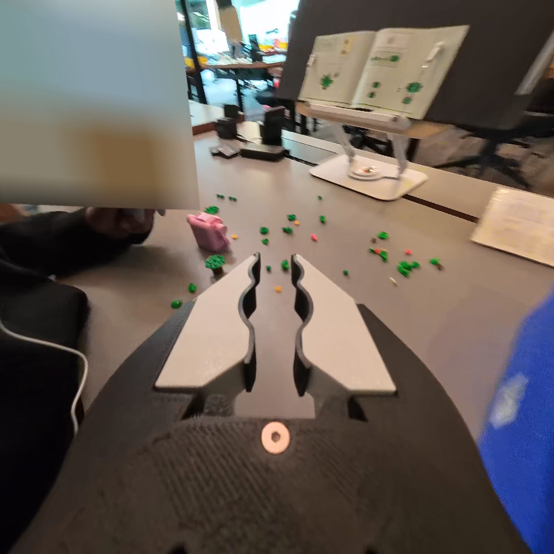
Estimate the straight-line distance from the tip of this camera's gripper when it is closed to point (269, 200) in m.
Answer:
0.373

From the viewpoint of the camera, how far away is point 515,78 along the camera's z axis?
268 mm

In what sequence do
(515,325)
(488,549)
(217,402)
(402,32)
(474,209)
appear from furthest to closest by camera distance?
(474,209) → (402,32) → (515,325) → (217,402) → (488,549)

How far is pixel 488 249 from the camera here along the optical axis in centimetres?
34.5

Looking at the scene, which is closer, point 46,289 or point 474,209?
point 46,289

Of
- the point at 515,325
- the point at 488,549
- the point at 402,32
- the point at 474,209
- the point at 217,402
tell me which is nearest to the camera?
the point at 488,549

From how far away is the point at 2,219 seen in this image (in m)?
1.407

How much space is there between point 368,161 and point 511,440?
599mm

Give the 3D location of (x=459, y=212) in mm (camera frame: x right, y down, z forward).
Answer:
(329, -116, 418)

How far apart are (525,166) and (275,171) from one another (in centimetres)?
268.5

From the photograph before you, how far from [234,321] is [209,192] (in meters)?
0.519

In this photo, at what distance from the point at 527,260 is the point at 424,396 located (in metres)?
0.411

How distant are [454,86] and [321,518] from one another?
18.12 inches

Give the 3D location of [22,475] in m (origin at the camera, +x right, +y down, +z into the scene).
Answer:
(-0.187, 0.146, 0.171)

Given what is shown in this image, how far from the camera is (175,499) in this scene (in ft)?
0.136

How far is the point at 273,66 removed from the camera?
207.4 centimetres

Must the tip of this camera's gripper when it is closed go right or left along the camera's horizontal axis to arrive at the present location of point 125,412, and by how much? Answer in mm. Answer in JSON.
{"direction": "left", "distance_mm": 38}

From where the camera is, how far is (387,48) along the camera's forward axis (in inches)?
13.99

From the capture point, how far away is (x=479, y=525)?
0.128 ft

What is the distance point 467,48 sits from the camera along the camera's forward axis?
294 millimetres

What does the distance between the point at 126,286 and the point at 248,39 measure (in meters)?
3.274

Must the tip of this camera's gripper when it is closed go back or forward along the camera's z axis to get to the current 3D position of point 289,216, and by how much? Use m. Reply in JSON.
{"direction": "forward", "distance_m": 0.281}

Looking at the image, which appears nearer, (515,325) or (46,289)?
(515,325)

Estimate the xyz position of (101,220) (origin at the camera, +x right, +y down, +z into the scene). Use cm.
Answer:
(-25.4, -8.2, 33.7)

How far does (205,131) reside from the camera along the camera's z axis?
35.67 inches

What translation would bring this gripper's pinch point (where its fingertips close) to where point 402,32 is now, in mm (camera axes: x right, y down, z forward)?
(184, -343, 188)
